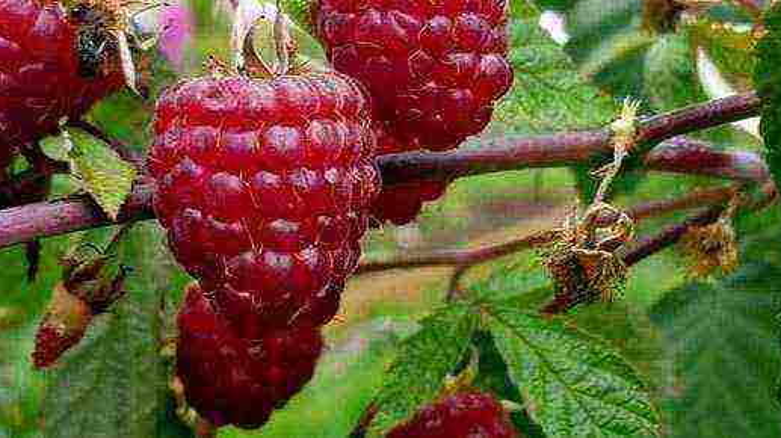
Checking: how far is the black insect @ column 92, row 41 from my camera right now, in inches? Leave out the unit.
7.7
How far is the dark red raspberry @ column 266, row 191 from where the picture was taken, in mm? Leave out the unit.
186
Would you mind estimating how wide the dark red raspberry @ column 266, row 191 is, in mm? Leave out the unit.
23
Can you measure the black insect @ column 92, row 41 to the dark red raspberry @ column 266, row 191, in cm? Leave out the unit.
2.6
